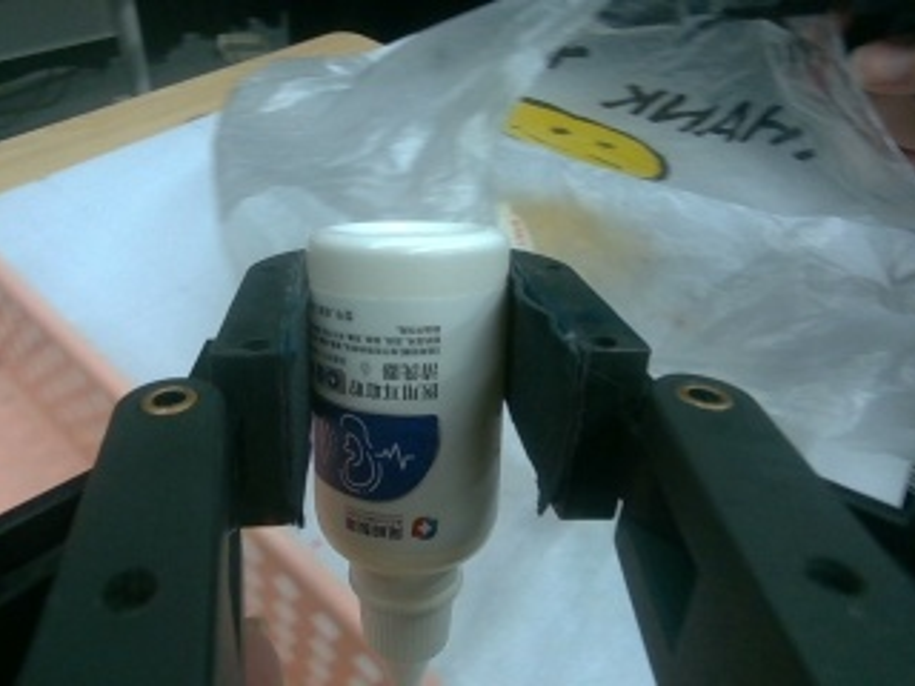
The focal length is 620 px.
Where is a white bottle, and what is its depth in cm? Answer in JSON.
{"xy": [407, 278], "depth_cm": 8.5}
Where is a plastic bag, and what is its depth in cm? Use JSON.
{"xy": [681, 152], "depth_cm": 34.6}
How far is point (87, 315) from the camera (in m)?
0.32
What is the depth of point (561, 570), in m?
0.25
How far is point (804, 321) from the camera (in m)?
0.33
